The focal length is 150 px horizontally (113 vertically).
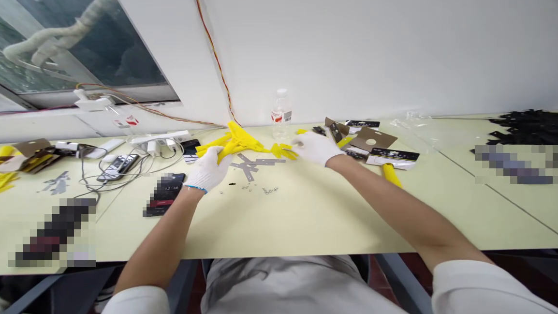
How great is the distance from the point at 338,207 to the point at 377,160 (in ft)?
0.824

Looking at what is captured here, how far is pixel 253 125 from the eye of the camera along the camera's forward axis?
2.279 feet

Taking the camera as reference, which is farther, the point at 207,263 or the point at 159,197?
the point at 207,263

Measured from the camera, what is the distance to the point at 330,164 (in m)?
0.353

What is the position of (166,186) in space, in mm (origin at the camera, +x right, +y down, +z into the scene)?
(-326, 112, 404)

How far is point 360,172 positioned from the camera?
32.5cm

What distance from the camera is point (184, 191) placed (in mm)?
282

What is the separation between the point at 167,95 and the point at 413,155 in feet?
3.031

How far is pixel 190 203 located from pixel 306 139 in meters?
0.329

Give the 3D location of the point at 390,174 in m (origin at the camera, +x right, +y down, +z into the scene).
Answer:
(0.312, 0.066, 0.477)

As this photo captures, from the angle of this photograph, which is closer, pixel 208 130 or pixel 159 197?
pixel 159 197

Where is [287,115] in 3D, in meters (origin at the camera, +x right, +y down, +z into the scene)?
(0.025, -0.181, 0.521)

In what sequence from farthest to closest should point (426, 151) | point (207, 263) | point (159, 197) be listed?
1. point (426, 151)
2. point (207, 263)
3. point (159, 197)

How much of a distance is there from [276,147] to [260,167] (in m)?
0.128

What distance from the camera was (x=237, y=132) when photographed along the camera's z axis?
0.374 meters

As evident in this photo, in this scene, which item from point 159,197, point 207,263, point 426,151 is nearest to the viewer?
point 159,197

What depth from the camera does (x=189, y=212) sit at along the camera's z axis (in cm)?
28.5

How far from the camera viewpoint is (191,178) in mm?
310

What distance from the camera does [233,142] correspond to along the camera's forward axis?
1.232 feet

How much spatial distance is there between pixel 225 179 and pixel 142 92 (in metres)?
0.626

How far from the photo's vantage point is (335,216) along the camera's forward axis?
36.6cm

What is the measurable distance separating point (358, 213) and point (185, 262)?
444 millimetres
